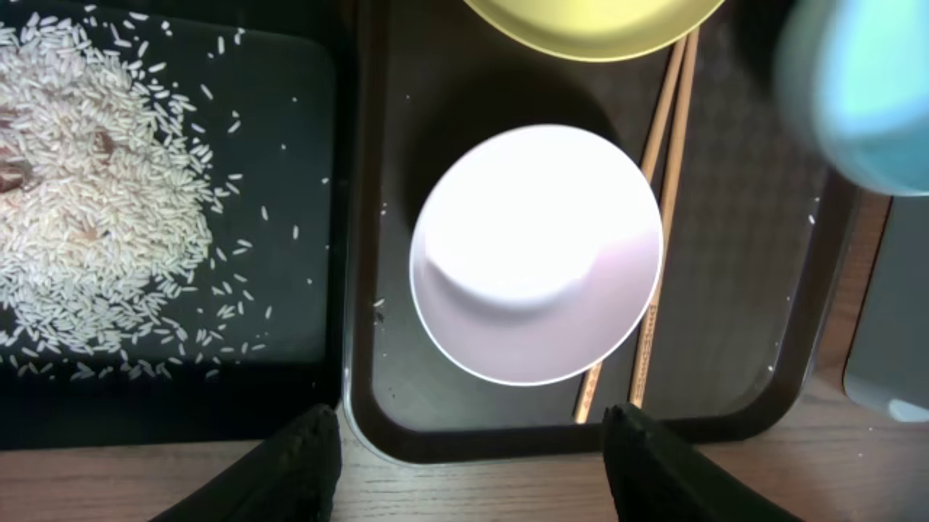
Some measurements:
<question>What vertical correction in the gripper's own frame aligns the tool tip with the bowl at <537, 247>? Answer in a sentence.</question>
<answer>You'd move 0.033 m down.</answer>
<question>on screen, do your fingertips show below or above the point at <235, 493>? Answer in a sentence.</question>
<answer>In the photo, the fingertips are above the point at <235, 493>.</answer>
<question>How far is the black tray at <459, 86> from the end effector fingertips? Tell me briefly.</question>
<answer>0.178 m away.</answer>
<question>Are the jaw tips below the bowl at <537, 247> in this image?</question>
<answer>Yes.</answer>
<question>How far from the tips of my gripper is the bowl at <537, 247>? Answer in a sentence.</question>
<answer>It measures 0.169 m.</answer>
